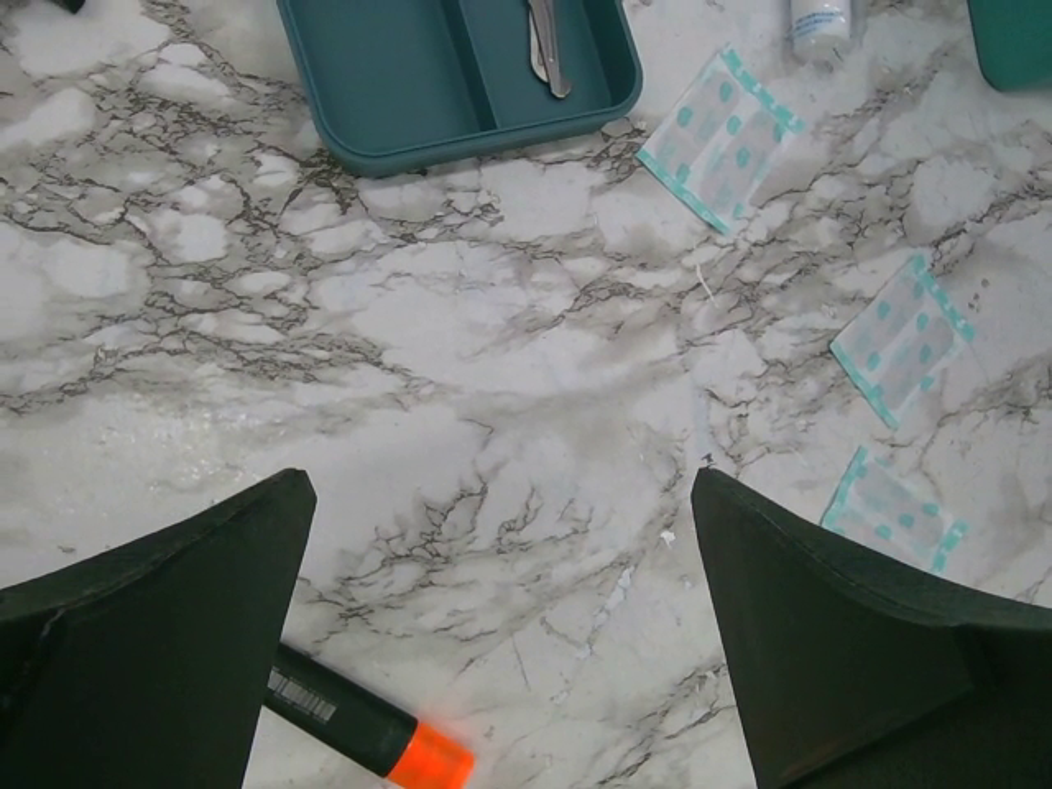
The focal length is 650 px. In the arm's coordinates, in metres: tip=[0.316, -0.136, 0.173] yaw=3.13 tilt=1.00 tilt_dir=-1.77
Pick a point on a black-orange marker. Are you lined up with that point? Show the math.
Black-orange marker: pixel (359, 724)
Spot straight below the gripper: (424, 474)
Offset right in the picture: about -0.028 m
Offset up in the picture: about -0.106 m
Picture right, in the arm's axes = (cos(yaw), sin(yaw)) = (cos(3.13), sin(3.13)) = (-1.000, 0.012)
Picture up, in the arm's axes = (-sin(yaw), cos(yaw)) = (-0.012, -1.000)
Move = offset right * picture right + offset up * picture up = -0.028 * (-1.000, 0.012) + (-0.106) * (-0.012, -1.000) = (0.029, 0.106) m
Goal = tip + move = (0.316, -0.136) + (0.029, 0.106) = (0.345, -0.030) m
Length of the move = sqrt(0.029^2 + 0.106^2) = 0.110 m
Lined up (within 0.02 m)? 0.110 >= 0.02, so no
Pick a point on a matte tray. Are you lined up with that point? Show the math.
Matte tray: pixel (418, 83)
Spot straight below the gripper: (424, 474)
Offset right in the picture: about -0.007 m
Offset up in the picture: about 0.186 m
Picture right, in the arm's axes = (cos(yaw), sin(yaw)) = (cos(3.13), sin(3.13)) = (-1.000, 0.012)
Picture up, in the arm's axes = (-sin(yaw), cos(yaw)) = (-0.012, -1.000)
Move = offset right * picture right + offset up * picture up = -0.007 * (-1.000, 0.012) + 0.186 * (-0.012, -1.000) = (0.005, -0.186) m
Goal = tip + move = (0.316, -0.136) + (0.005, -0.186) = (0.321, -0.322) m
Length of the move = sqrt(0.005^2 + (-0.186)^2) = 0.186 m
Lined up (within 0.02 m)? 0.186 >= 0.02, so no
